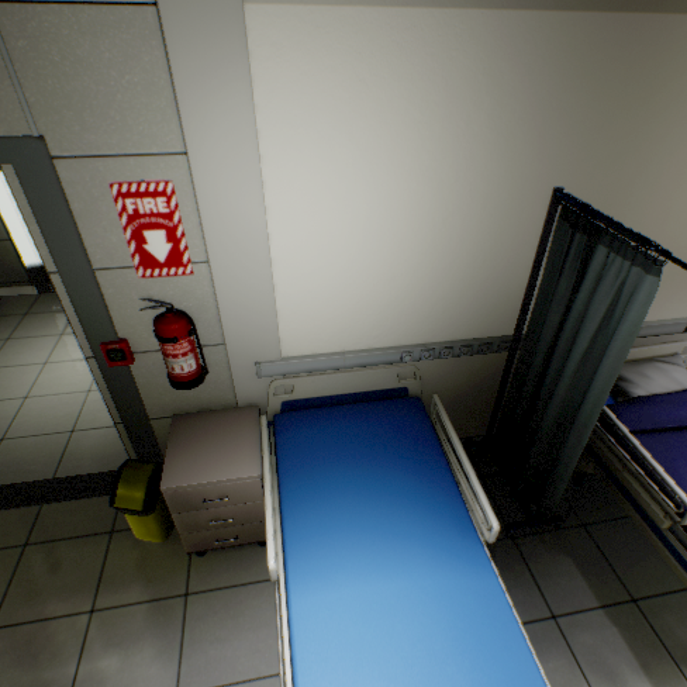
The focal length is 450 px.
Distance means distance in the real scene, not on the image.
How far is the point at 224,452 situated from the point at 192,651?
3.36ft

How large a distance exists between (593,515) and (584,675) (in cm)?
103

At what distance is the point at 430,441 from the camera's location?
8.58 ft

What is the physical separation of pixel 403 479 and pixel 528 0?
2217mm

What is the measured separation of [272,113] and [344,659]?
225cm

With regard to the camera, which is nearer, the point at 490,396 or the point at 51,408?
the point at 490,396

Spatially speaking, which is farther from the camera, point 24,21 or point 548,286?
point 548,286

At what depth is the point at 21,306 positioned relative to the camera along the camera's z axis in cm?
521

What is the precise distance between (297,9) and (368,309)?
4.42 feet

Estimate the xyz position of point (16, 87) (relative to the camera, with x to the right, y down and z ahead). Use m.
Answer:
(-1.21, -0.94, 1.79)

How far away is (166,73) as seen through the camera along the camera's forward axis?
1.85 metres

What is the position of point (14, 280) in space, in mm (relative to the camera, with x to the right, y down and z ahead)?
(-3759, -692, 5354)

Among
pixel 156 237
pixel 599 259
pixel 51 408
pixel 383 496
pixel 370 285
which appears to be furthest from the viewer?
pixel 51 408

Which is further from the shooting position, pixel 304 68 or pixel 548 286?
pixel 548 286

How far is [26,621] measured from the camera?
7.77 feet

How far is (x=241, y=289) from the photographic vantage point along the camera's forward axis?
2.37 m

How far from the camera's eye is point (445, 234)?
95.0 inches

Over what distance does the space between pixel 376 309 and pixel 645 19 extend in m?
1.73

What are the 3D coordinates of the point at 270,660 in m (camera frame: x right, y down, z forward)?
(-0.37, 1.63, 2.19)

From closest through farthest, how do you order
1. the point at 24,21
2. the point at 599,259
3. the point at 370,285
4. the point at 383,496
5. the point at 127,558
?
the point at 24,21 → the point at 599,259 → the point at 383,496 → the point at 370,285 → the point at 127,558

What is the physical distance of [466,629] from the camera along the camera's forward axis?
5.85ft

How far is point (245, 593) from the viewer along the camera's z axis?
2479mm

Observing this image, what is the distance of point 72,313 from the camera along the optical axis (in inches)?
90.9
